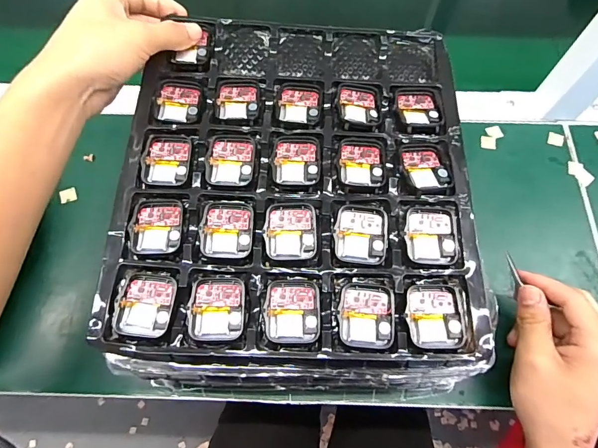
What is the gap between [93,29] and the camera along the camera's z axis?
0.283m

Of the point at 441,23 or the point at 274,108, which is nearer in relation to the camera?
the point at 274,108

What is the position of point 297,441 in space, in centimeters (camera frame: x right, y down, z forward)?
(-0.3, 31.6, 55.7)

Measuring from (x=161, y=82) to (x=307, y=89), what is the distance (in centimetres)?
12.4

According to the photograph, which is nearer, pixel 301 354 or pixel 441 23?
pixel 301 354

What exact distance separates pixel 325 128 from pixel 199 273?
0.150 metres

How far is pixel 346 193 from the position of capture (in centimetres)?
29.1

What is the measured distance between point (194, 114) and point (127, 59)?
0.061 metres

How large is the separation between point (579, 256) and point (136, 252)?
0.409m

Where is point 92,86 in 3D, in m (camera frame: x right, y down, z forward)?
(-0.152, -0.101, 0.283)

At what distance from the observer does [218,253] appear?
278mm

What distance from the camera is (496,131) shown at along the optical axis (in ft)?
1.426

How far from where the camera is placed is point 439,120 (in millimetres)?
312

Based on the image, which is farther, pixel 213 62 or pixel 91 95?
pixel 213 62

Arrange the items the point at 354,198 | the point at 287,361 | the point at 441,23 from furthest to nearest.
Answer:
1. the point at 441,23
2. the point at 354,198
3. the point at 287,361

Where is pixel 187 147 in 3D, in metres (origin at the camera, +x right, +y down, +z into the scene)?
(-0.088, -0.060, 0.305)

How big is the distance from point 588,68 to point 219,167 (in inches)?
14.32

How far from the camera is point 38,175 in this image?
265 millimetres

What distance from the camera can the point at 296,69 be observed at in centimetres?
34.5

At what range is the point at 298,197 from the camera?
29.1cm

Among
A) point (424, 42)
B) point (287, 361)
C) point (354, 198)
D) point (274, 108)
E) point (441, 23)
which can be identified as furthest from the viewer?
point (441, 23)

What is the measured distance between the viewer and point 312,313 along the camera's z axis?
0.864 feet

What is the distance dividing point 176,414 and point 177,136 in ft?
2.868
